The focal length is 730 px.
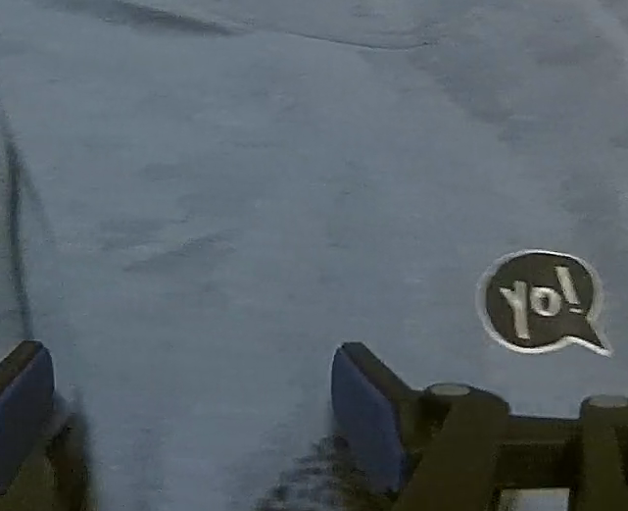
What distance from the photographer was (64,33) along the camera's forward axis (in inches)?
8.32

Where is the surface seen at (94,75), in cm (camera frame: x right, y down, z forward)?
(-6.6, -5.5, 20.8)

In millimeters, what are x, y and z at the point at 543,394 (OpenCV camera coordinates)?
(63, 38, 188)

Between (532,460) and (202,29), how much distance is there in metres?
0.172

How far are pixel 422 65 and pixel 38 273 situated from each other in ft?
0.437

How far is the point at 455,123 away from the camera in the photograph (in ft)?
0.715

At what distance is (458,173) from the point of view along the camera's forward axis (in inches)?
8.34

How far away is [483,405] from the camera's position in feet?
0.333

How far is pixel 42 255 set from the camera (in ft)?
0.610

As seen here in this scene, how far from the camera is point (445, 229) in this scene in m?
0.205

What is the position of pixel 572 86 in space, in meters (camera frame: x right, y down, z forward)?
(0.088, -0.054, 0.226)

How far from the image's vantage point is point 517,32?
23.0cm

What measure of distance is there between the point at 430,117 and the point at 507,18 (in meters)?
0.051

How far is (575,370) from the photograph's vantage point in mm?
193

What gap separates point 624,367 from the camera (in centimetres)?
19.4
